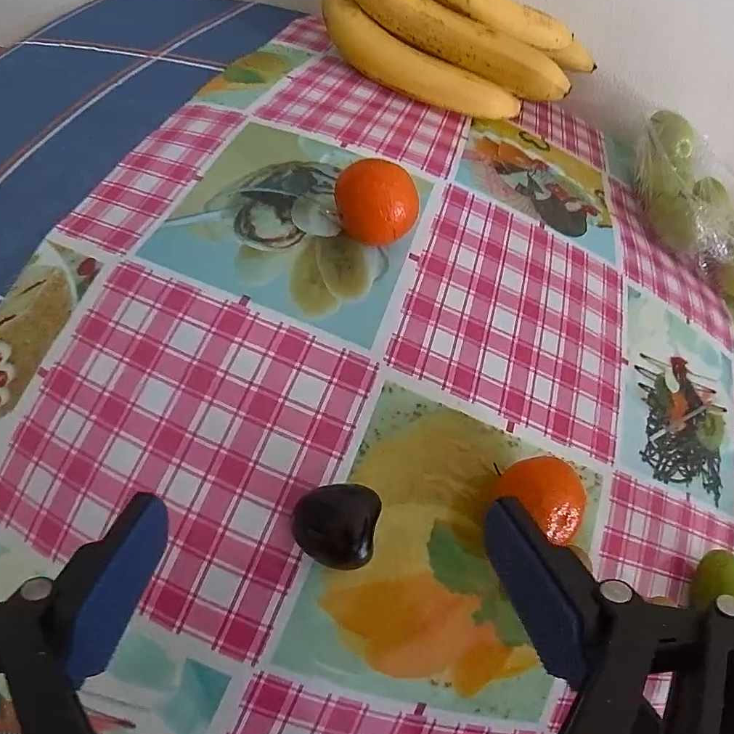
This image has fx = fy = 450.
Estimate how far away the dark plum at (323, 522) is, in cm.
14.3
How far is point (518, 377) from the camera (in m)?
0.19
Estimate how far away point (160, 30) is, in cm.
29.2
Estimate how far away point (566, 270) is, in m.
0.22
